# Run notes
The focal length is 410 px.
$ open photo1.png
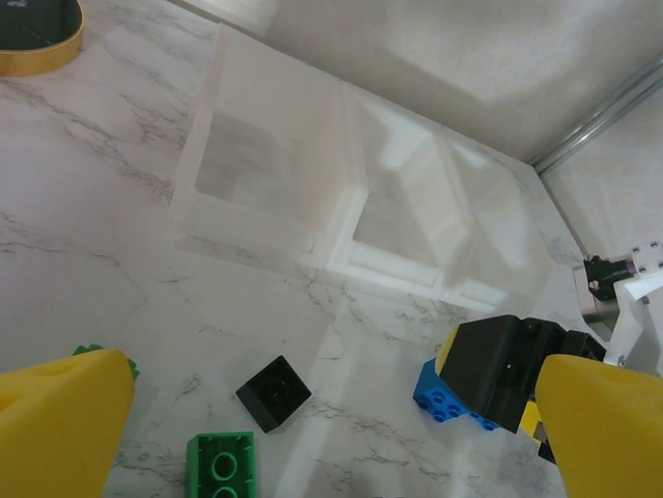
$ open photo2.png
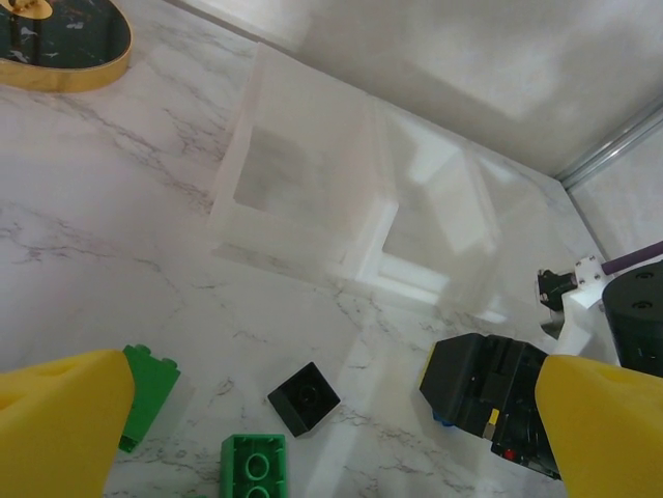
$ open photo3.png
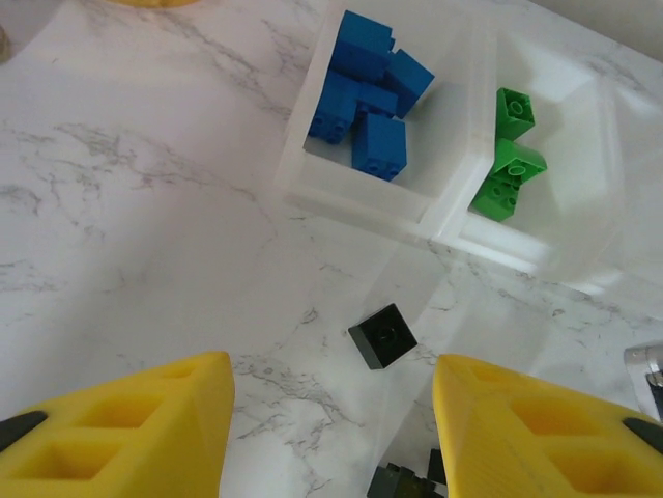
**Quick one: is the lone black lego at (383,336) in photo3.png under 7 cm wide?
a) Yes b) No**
a

